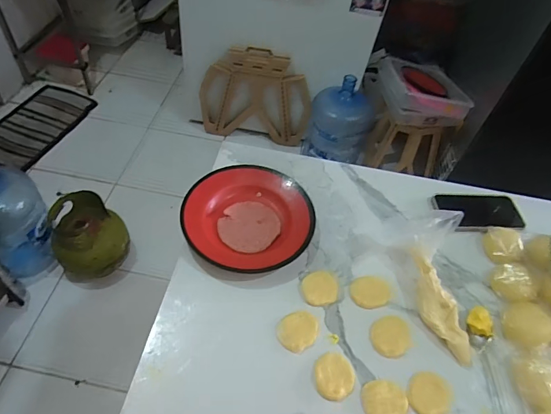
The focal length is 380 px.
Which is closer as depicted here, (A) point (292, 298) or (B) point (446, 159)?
(A) point (292, 298)

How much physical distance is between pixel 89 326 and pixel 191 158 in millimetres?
900

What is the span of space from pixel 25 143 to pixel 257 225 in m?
1.762

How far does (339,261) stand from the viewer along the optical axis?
61.6cm

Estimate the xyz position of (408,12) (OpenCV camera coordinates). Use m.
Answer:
(0.807, -1.183, 2.361)

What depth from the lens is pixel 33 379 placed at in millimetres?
1212

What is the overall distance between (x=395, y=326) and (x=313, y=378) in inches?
5.61

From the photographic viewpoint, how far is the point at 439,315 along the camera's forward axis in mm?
545

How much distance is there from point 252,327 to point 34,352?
3.846 feet

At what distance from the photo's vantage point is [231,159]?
0.735m

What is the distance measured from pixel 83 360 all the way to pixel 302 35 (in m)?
1.588

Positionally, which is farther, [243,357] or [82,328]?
[82,328]

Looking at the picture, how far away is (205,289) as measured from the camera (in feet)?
1.811

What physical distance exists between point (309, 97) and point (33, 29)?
158.7 cm

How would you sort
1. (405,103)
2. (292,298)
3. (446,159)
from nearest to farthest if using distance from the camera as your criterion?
(292,298)
(405,103)
(446,159)

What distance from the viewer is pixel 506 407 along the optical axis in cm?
50.0

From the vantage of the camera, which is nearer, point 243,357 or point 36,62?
point 243,357

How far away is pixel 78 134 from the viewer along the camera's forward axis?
1904 mm

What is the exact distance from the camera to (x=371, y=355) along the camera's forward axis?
1.730 feet

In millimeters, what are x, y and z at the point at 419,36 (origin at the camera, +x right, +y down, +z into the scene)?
(891, -1058, 2407)

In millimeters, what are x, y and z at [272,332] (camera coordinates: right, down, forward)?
(-4, 173, 528)

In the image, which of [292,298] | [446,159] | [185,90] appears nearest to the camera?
[292,298]

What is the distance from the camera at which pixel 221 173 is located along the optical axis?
65.6 cm
